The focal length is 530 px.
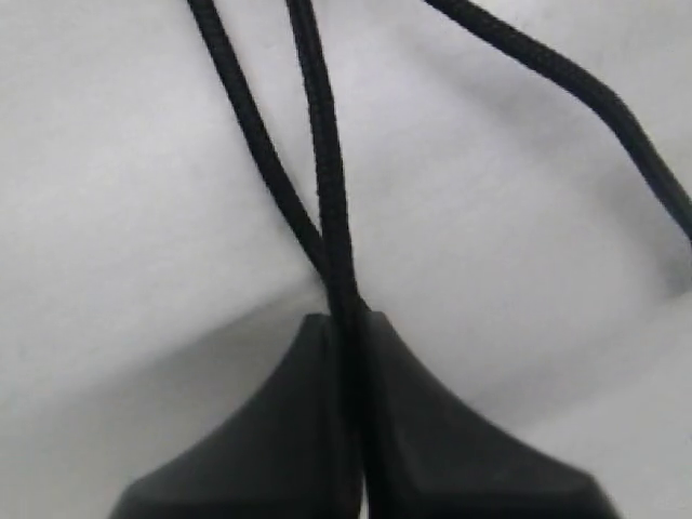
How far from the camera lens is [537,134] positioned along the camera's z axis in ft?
0.54

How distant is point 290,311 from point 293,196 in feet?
0.12

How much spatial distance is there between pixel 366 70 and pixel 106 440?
14.0 cm

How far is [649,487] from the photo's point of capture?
0.593 ft

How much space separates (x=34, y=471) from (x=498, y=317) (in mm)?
155

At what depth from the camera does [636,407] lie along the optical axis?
6.97 inches

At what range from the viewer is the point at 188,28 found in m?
0.15

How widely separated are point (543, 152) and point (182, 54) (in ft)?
0.37

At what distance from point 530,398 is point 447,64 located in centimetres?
11.0

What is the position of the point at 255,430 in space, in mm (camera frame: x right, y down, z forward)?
(-12, 26, 71)

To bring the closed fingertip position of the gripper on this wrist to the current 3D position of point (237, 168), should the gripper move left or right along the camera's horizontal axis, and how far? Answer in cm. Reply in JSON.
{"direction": "left", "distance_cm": 3.4}

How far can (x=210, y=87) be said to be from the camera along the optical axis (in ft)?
0.52

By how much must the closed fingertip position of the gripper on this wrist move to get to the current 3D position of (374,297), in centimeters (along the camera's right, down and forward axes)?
(0.8, -1.2, 4.8)

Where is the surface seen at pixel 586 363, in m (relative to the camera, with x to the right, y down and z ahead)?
(0.079, 0.042, 0.174)

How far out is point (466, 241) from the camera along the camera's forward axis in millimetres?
167

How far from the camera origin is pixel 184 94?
15.7 cm

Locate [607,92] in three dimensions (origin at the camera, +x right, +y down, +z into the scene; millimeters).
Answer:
(76, -41, 155)

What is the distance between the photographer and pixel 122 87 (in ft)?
0.51

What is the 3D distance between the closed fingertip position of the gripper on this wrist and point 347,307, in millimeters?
16

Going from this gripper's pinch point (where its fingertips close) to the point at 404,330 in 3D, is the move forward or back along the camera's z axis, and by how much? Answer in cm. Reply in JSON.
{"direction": "forward", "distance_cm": 5.0}

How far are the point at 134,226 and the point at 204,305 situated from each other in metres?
0.03

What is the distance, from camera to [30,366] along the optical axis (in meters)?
0.16
